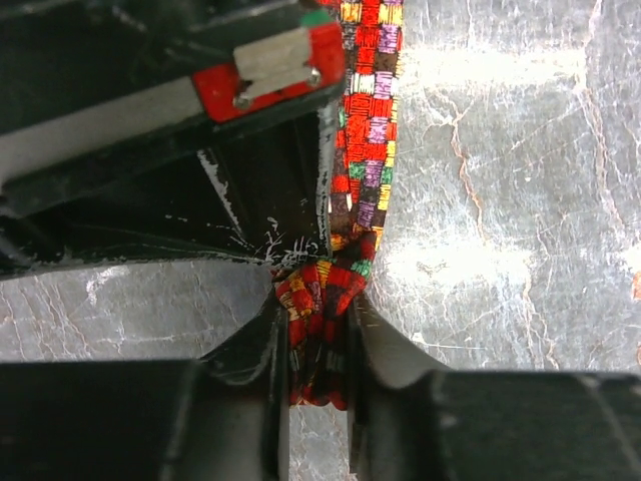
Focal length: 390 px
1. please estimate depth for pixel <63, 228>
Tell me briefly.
75 millimeters, roughly.
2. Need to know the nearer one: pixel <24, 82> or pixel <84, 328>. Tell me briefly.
Closer: pixel <24, 82>
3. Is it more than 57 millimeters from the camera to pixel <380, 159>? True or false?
true
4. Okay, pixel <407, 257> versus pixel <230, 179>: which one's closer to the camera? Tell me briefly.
Pixel <230, 179> is closest.
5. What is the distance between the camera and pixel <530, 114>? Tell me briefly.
It's roughly 138 millimeters from the lens.
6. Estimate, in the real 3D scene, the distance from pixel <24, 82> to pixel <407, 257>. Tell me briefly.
Best guess: 127 millimeters.
